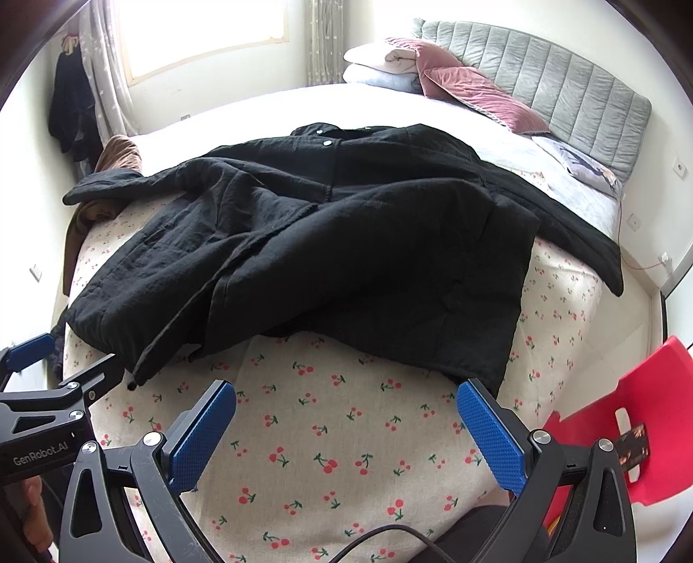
Prompt: Relative to the camera, is point (467, 512) nearer than point (393, 171)? (Y/N)
Response: Y.

Prompt: In this image, which is closer: point (467, 289) or point (506, 106)?
Response: Point (467, 289).

Prompt: does point (150, 189) sit further than 60 centimeters away from the lens
(Y/N)
Response: N.

Prompt: What's the z-distance of point (296, 278) from the camera?
Response: About 21.4 centimeters.

